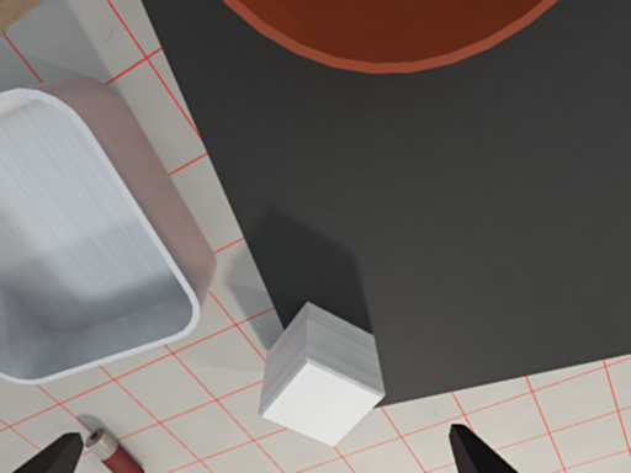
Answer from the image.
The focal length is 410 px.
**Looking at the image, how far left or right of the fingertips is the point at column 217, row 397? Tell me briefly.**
Estimate: 4.9 cm left.

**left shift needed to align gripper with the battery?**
yes

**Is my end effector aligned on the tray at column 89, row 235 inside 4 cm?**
no

